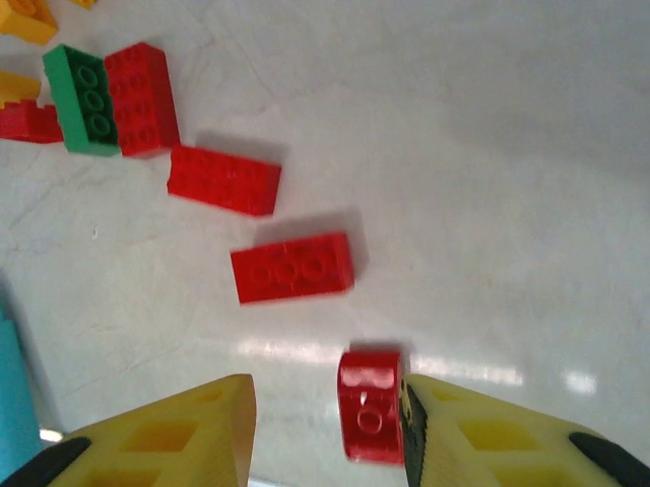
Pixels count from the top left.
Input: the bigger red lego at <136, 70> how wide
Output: approximately 3.6cm
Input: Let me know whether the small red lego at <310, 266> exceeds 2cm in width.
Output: yes
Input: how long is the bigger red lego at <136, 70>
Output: approximately 6.5cm
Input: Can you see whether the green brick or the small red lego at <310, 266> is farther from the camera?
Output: the green brick
